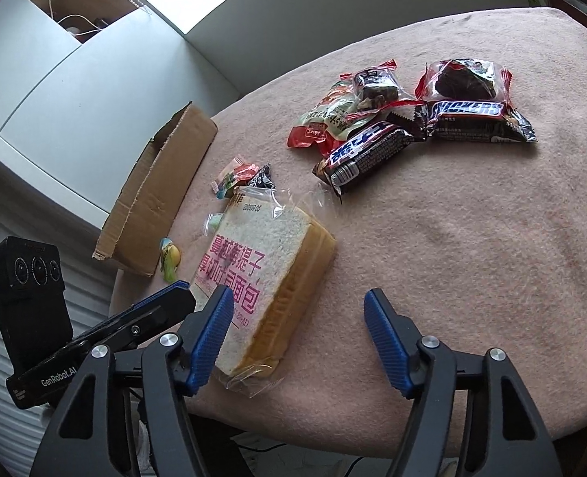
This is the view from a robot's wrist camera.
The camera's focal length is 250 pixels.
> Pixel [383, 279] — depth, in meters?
0.134 meters
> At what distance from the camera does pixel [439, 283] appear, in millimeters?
114 millimeters
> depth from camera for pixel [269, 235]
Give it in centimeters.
14.5 centimeters
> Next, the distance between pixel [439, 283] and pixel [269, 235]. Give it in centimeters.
9.9 centimeters
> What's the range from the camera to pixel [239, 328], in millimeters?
129 millimeters
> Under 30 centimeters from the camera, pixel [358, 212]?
yes
